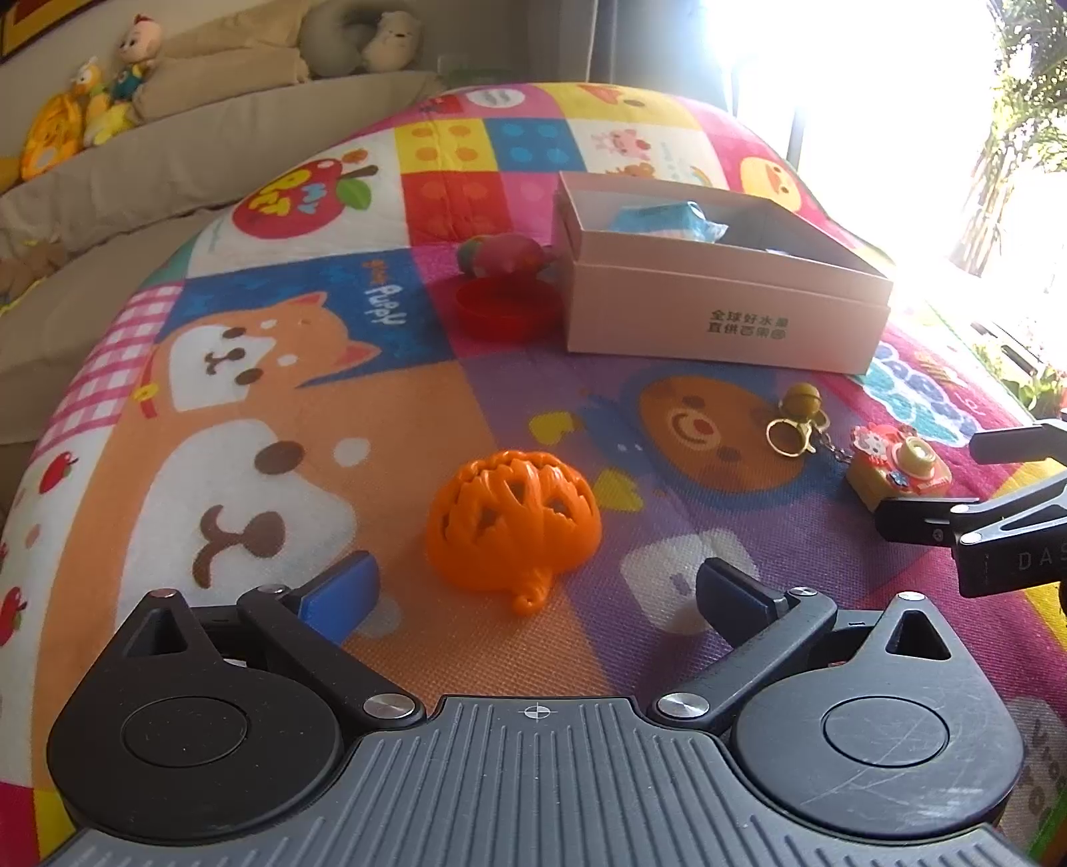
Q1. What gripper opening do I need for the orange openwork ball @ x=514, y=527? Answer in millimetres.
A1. 53 millimetres

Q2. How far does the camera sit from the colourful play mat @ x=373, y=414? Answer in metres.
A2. 0.221 metres

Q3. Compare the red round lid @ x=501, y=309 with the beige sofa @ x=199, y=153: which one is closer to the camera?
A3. the red round lid

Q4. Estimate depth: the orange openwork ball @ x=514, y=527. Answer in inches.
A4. 5.7 inches

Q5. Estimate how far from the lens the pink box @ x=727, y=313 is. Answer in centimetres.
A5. 24.8 centimetres

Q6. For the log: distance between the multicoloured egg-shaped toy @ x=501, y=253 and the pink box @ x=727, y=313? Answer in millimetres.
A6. 153 millimetres

